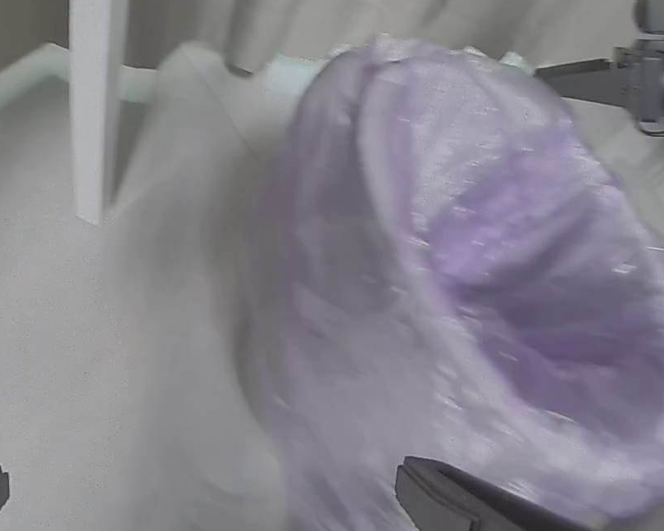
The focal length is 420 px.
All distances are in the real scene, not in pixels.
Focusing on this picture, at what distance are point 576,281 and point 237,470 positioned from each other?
0.884 feet

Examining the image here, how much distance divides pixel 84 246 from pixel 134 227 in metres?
0.05

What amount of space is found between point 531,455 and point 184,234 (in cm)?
32.9

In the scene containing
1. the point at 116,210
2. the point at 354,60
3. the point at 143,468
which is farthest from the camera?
the point at 116,210

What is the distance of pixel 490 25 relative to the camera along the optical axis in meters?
0.82

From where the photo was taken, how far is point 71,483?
235 mm

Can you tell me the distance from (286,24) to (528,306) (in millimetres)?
437

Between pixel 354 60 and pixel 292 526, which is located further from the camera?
pixel 292 526

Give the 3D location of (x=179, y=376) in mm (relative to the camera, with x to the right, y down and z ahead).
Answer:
(-116, 90, 315)

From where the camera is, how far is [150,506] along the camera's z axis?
0.839 feet

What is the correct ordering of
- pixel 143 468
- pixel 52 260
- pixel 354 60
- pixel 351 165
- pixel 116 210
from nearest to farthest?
pixel 351 165, pixel 354 60, pixel 143 468, pixel 52 260, pixel 116 210

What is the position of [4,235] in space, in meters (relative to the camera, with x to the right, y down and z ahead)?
(-0.281, -0.027, 0.295)

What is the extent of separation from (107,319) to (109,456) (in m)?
0.11

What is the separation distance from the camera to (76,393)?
267 millimetres

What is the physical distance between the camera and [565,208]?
11.25 inches

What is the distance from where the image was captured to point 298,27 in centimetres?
54.8

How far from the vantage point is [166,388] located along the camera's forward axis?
0.30 metres

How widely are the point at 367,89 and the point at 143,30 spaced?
1.203 feet

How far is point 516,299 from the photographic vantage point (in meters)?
0.30

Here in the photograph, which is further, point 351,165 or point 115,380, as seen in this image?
point 115,380

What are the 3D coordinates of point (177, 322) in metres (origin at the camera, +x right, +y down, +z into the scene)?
(-0.126, 0.049, 0.337)

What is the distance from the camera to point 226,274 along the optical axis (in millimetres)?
383

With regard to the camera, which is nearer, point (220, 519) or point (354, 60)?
point (354, 60)
